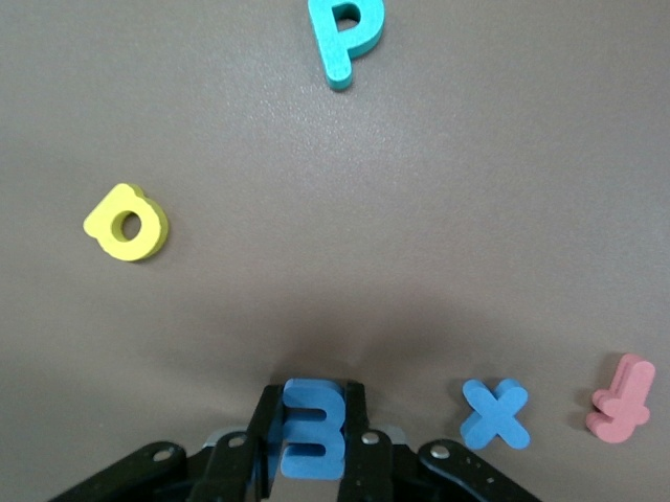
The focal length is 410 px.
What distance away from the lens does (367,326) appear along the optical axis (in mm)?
154

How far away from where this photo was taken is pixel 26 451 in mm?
162

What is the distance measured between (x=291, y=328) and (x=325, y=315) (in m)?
0.014

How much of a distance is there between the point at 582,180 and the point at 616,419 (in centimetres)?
8.8

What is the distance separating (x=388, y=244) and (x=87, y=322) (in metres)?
0.121

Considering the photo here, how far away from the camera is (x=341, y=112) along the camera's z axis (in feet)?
0.484

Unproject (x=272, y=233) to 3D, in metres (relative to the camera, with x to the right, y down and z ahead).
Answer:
(-0.024, -0.008, 0.152)

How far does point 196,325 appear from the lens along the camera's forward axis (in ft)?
0.510

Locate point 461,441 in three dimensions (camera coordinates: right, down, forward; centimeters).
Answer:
(4.8, 7.2, 15.6)

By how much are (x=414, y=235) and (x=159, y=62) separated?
113 millimetres

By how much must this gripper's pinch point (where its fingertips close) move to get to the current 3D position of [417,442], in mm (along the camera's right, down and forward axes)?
(41, 11, -7)

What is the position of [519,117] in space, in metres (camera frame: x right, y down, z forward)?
(0.066, -0.050, 0.146)

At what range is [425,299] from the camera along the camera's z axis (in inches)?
5.99

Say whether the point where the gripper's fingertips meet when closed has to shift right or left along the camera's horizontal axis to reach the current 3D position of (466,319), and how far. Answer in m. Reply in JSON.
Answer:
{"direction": "right", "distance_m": 0.059}

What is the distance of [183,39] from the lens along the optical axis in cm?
14.7

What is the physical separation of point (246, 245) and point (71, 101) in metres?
0.084

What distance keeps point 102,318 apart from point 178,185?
0.060 meters

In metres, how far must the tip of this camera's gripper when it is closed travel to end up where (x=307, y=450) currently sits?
0.018

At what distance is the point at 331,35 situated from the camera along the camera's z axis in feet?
0.452

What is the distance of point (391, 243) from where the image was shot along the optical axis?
151mm

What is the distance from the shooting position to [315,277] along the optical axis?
15.3 centimetres

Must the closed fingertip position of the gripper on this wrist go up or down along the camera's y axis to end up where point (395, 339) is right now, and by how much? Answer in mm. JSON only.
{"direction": "up", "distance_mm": 30}
